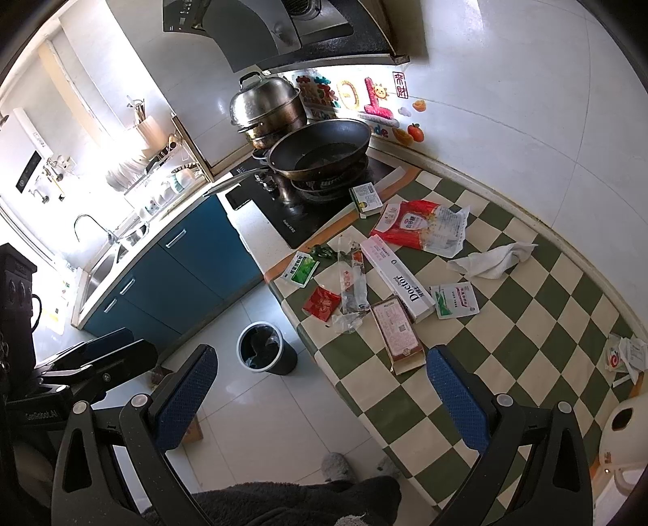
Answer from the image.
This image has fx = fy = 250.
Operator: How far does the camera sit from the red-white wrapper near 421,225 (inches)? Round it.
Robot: 22 inches
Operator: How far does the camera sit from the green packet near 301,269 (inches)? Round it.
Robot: 23 inches
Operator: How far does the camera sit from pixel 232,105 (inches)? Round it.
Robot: 30 inches
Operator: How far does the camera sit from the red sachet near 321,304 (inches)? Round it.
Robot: 21 inches
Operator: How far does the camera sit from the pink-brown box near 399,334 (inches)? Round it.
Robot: 17 inches
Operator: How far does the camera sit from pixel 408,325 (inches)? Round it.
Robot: 17 inches
